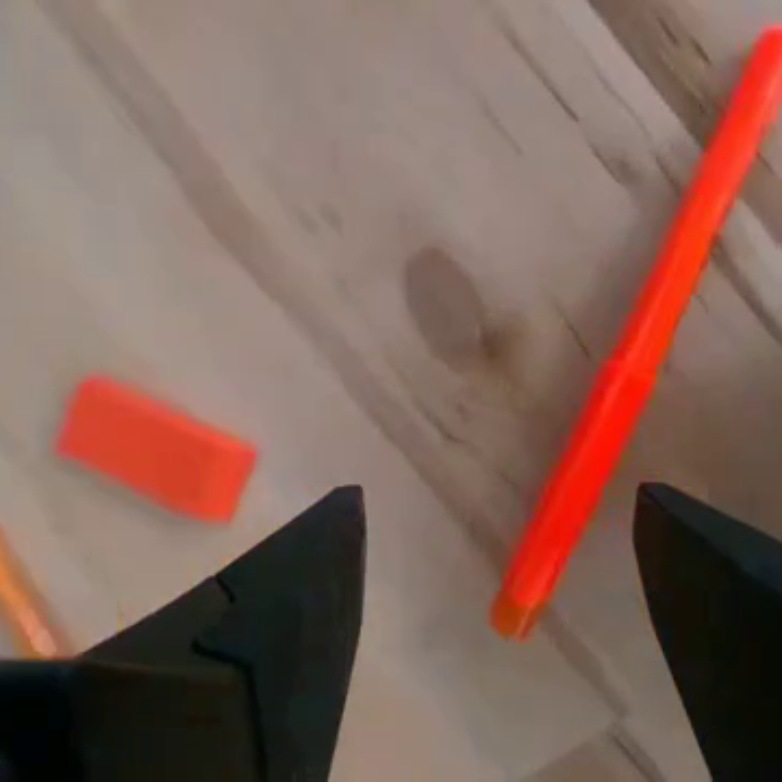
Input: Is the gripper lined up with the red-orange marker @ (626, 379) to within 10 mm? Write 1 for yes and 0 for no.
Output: 0
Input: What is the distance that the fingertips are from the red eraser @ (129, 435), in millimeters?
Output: 108 mm.
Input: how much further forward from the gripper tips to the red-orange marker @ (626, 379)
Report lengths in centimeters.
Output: The red-orange marker @ (626, 379): 4.8 cm.
